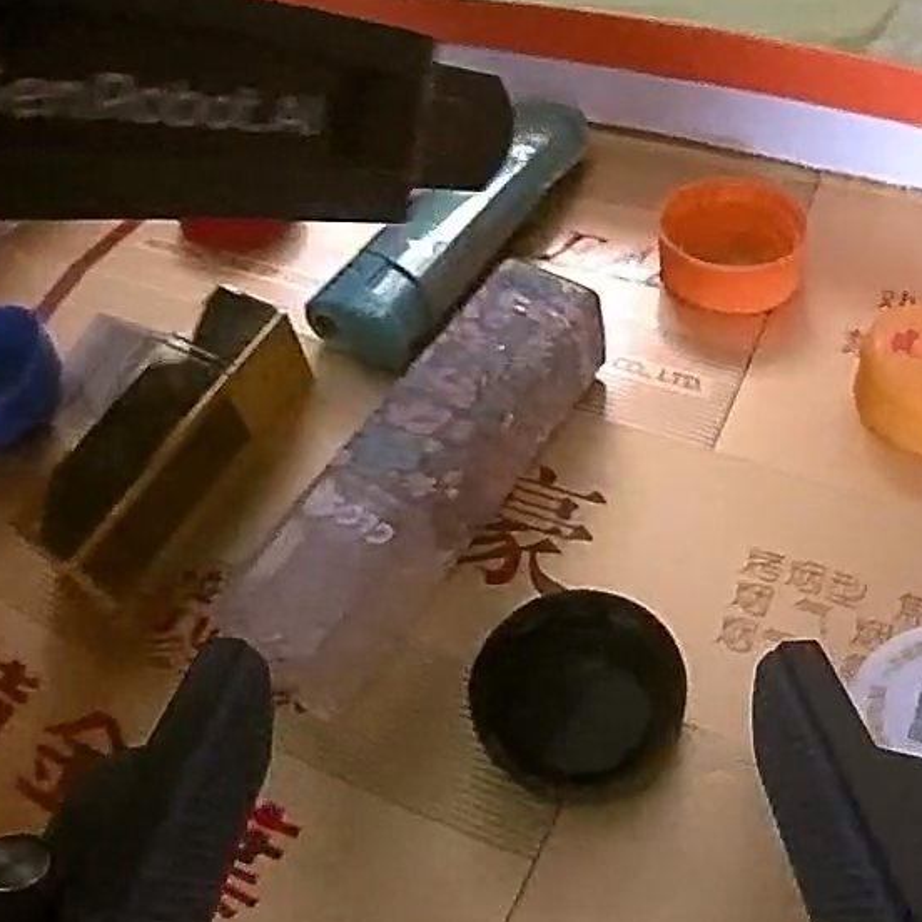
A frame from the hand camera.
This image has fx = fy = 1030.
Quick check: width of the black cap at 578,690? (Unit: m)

It measures about 0.030 m.

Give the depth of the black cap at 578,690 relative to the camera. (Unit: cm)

Roughly 14.1 cm.

